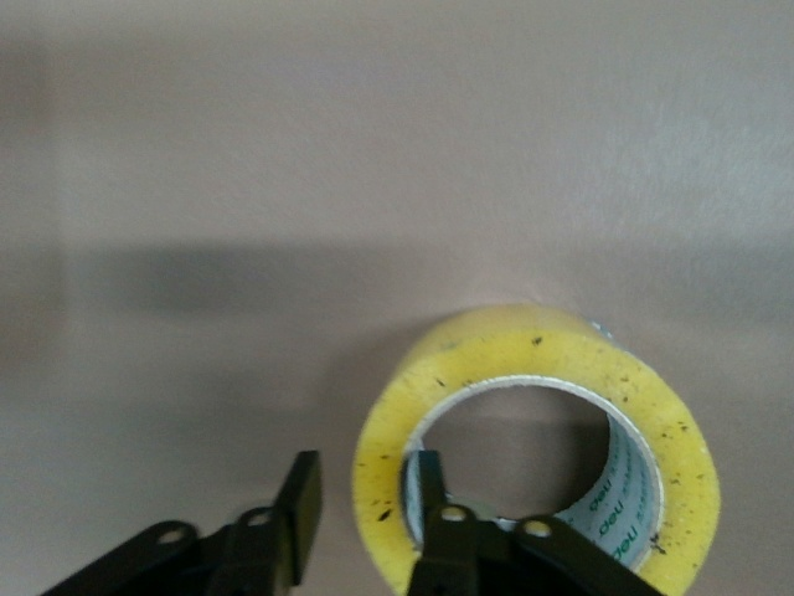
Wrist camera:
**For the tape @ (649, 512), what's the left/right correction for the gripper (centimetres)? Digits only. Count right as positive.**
9

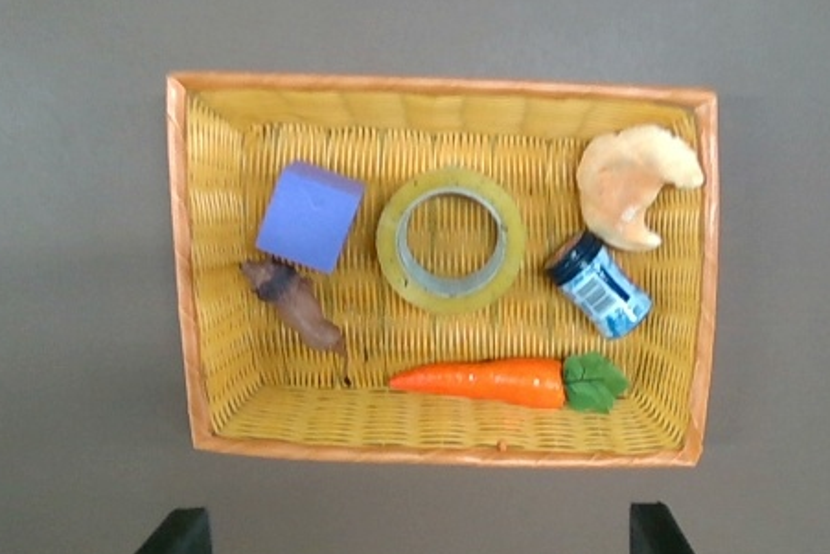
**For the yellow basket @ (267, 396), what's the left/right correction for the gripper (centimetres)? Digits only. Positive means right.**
-15

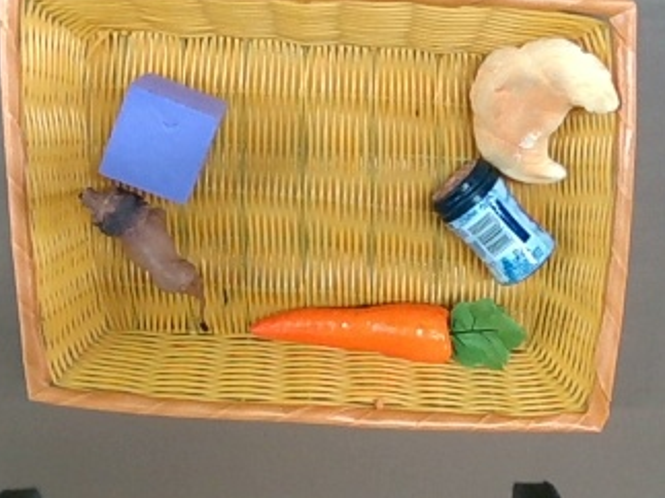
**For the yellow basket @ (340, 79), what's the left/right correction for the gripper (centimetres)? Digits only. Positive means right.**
2

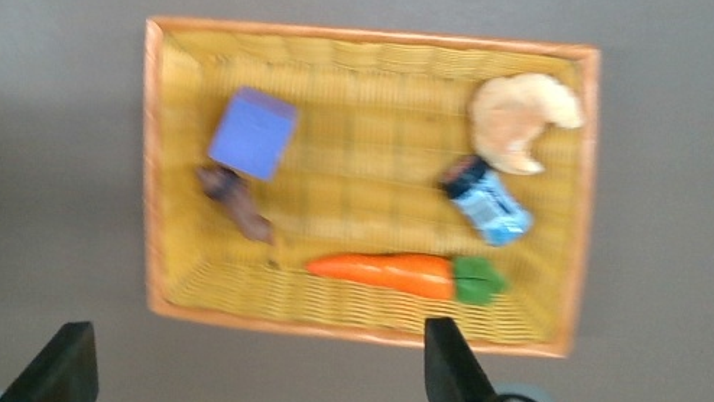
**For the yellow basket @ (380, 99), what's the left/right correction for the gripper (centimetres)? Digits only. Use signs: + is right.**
9

